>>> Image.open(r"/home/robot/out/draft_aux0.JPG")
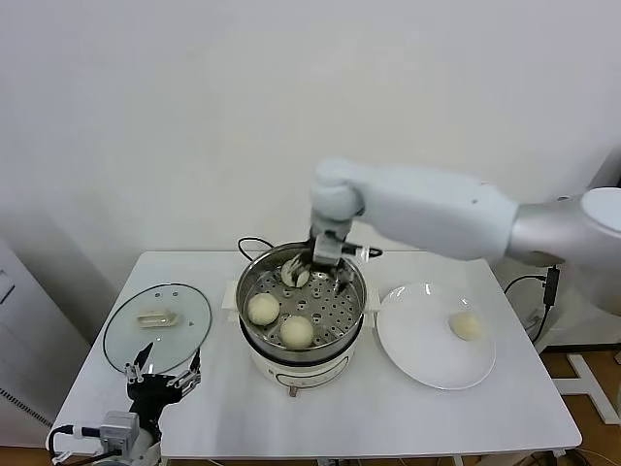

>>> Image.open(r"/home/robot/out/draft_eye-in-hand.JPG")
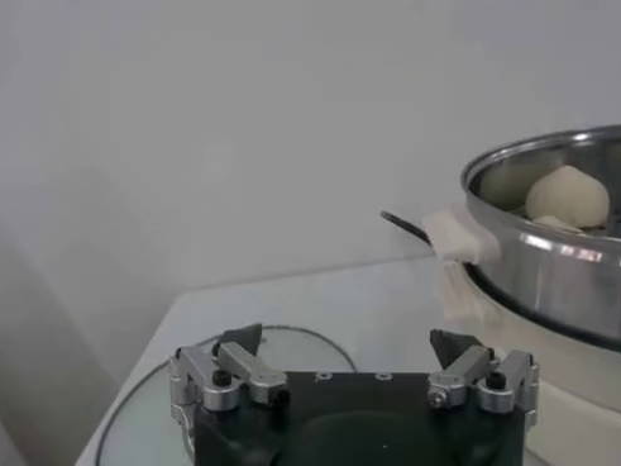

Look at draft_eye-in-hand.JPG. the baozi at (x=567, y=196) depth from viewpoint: 38.6 centimeters.
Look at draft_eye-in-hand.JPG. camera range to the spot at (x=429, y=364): 44.7 centimeters.
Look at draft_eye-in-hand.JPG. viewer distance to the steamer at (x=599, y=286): 23.2 centimeters.
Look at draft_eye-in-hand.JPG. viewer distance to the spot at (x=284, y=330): 53.8 centimeters.
